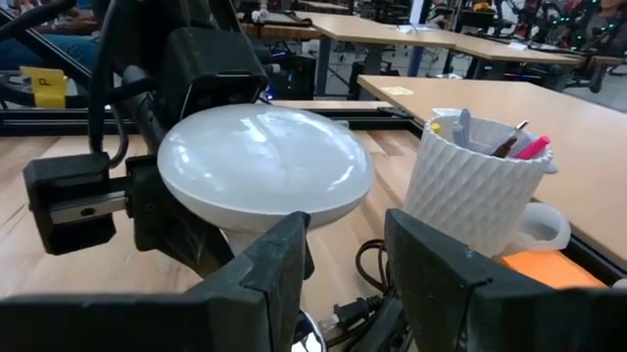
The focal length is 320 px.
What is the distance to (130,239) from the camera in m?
0.319

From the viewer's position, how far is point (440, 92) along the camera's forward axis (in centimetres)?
99.2

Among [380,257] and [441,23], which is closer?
[380,257]

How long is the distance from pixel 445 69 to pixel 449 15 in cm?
60.7

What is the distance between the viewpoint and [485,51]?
2258mm

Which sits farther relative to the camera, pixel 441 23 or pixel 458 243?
pixel 441 23

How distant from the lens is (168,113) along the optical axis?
0.182 meters

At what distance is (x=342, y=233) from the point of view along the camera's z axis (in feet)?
1.173

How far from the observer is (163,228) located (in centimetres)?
17.2

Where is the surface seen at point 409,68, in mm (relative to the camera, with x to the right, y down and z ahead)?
(1046, -1138, 3415)

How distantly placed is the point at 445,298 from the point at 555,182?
0.593m

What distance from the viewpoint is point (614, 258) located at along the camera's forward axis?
14.51 inches

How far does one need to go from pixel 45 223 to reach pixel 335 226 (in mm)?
271

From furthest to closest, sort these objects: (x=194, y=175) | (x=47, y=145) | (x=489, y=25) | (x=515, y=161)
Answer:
(x=489, y=25)
(x=47, y=145)
(x=515, y=161)
(x=194, y=175)

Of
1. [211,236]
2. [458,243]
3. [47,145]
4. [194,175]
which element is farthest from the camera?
[47,145]

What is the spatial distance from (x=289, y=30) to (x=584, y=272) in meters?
1.921

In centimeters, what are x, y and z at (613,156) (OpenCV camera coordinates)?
(62.0, -3.5, 64.6)

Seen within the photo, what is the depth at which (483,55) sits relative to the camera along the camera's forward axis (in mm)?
2197

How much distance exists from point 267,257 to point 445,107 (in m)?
0.888

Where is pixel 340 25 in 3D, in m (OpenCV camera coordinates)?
(0.199, -1.043, 2.220)

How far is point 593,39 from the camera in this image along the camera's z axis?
9.110ft

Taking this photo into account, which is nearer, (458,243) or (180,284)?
(458,243)

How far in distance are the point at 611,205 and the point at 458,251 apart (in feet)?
1.892
